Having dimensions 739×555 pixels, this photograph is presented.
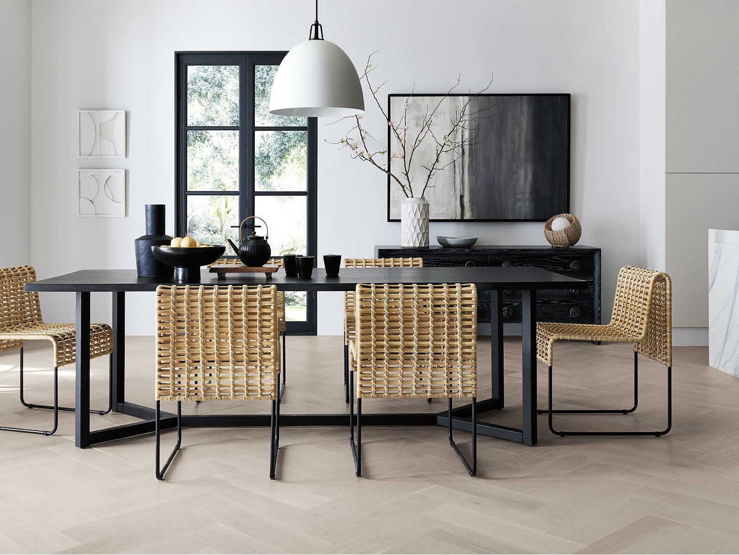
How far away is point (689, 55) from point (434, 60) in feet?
6.80

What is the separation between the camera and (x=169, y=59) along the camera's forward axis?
20.3 ft

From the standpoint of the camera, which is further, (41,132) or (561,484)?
(41,132)

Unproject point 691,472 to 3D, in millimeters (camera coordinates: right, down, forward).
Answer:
(1254, 757, 2699)

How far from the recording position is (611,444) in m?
3.09

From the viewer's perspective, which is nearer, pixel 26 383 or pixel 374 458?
pixel 374 458

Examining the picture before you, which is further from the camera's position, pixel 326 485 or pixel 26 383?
pixel 26 383

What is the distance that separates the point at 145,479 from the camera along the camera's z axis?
8.87 ft

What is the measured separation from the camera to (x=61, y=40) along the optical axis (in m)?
6.17

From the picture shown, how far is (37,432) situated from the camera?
10.9 ft

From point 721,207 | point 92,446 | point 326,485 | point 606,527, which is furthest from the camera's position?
point 721,207

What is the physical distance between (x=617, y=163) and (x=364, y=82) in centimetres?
233

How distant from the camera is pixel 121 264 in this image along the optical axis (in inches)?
247

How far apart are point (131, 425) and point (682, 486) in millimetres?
2351

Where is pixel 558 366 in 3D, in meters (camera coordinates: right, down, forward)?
(1.33, 0.62, 4.91)

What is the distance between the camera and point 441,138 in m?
6.15

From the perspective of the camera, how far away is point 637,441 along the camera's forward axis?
3.12 m

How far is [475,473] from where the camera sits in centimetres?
270

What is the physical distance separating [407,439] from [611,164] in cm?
395

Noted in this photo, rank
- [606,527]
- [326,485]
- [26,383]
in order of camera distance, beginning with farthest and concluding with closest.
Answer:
1. [26,383]
2. [326,485]
3. [606,527]

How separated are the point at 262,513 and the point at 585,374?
2.90m

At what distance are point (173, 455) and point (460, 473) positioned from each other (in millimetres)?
1168

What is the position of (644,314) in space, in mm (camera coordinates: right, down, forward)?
(1265, 171, 3197)
